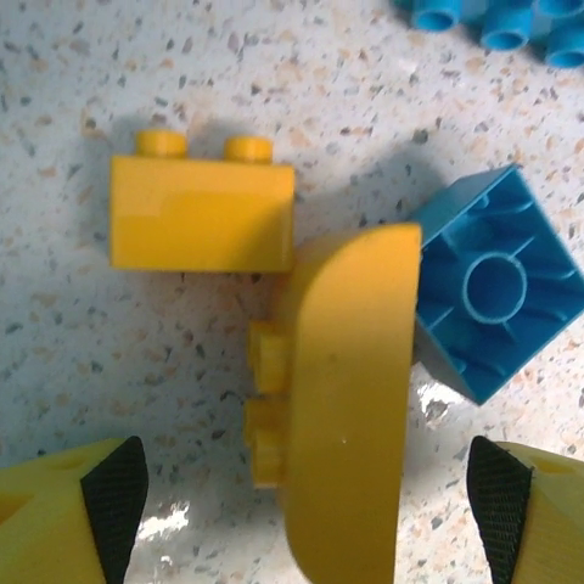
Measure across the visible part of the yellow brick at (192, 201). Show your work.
True size ≈ 3.1 cm
Endpoints: (109, 198), (293, 205)
Size in pixels = √((293 − 109)² + (205 − 198)²) = 184 px
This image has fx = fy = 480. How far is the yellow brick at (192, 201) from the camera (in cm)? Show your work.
Distance from the camera = focal length × true size / size in pixels = 480 × 3.1 / 184 = 8.1 cm
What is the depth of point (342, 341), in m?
0.072
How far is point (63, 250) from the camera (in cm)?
9.2
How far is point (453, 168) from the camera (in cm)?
10.6
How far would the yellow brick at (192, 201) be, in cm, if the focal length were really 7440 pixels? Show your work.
Distance from the camera = focal length × true size / size in pixels = 7440 × 3.1 / 184 = 125.3 cm
